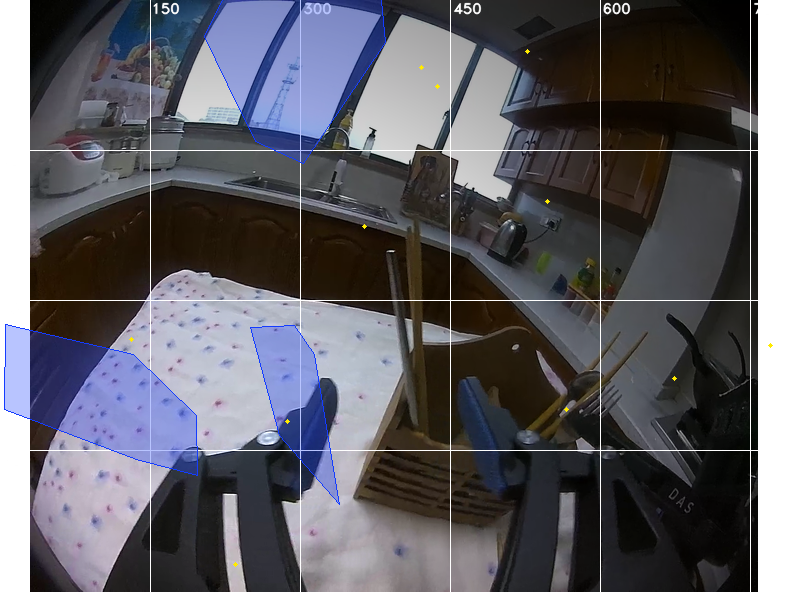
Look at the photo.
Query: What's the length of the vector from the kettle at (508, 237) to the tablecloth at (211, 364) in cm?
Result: The Euclidean distance from the kettle at (508, 237) to the tablecloth at (211, 364) measures 140.1 cm.
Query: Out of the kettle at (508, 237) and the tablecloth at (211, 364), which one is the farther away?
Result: Of the kettle at (508, 237) and the tablecloth at (211, 364), the camera is farther from the kettle.
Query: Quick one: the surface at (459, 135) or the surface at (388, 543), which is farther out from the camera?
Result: Looking at the surface at (388, 543) and the surface at (459, 135), the one further back is the surface at (459, 135).
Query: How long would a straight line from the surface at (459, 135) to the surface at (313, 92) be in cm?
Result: Straight-line distance, the surface at (459, 135) to the surface at (313, 92): 94.6 cm.
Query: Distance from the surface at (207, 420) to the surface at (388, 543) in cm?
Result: The 3D distance between the surface at (388, 543) and the surface at (207, 420) comes to 20.4 cm.
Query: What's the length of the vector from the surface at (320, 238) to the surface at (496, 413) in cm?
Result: The straight-line distance between the surface at (320, 238) and the surface at (496, 413) is 103.3 cm.
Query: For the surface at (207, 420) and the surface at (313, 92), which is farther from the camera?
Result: Between the surface at (207, 420) and the surface at (313, 92), the object deeper in the scene is the surface at (313, 92).
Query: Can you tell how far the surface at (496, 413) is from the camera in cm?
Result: Measured from the camera, the surface at (496, 413) is 8.8 cm away.
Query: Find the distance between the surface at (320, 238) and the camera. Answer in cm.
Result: The surface at (320, 238) lies at roughly 101.6 cm from the camera.
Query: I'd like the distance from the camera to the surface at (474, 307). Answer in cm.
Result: The depth of the surface at (474, 307) is 108.4 cm.
